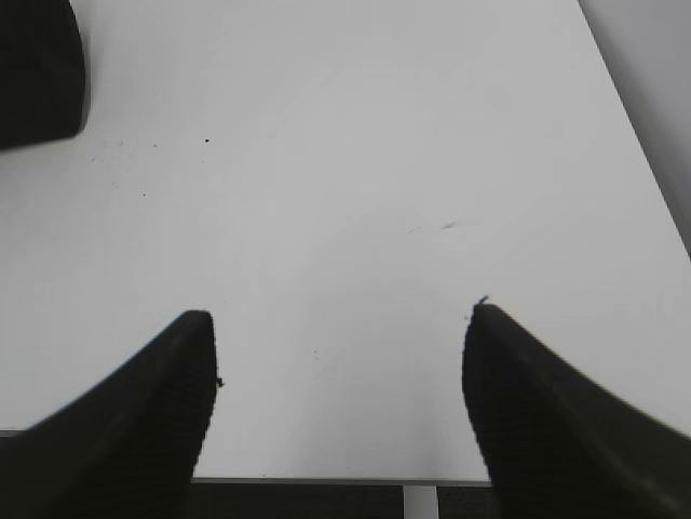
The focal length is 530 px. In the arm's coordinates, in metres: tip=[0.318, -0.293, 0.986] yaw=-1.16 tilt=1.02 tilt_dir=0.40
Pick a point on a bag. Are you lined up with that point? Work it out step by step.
Bag: pixel (38, 70)
Going straight down, the gripper lands at: (332, 501)
Gap right in the picture ≈ -0.227 m
Gap up in the picture ≈ 0.296 m
Picture right, in the arm's axes = (cos(yaw), sin(yaw)) = (cos(-1.16), sin(-1.16)) = (0.399, -0.917)
Picture up, in the arm's axes = (-sin(yaw), cos(yaw)) = (0.917, 0.399)
Move = gap right · picture right + gap up · picture up = -0.227 · (0.399, -0.917) + 0.296 · (0.917, 0.399) = (0.181, 0.326) m
Goal = tip + move = (0.318, -0.293) + (0.181, 0.326) = (0.499, 0.033) m
Length of the move = √(0.181² + 0.326²) = 0.373 m
Lined up (within 0.02 m)? 0.373 ≥ 0.02, so no
